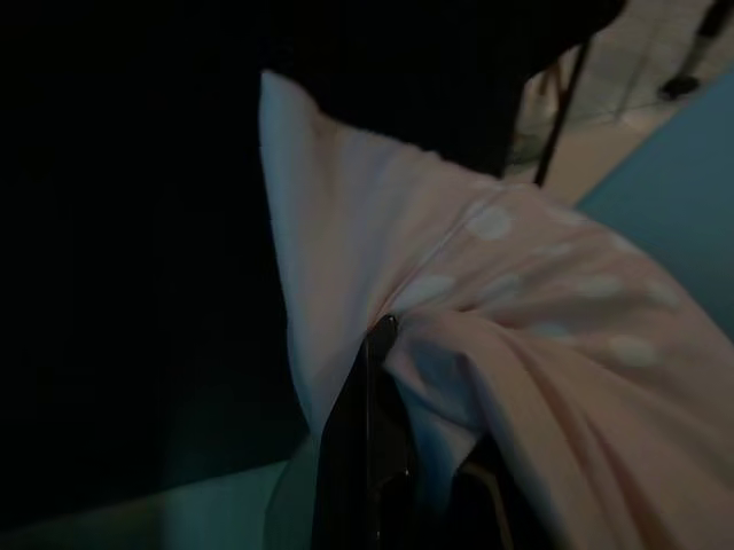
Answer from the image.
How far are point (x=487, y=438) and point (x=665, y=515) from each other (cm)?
3 cm
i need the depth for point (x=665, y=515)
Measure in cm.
7 cm
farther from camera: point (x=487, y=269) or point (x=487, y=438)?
point (x=487, y=269)
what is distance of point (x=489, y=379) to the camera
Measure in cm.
7 cm
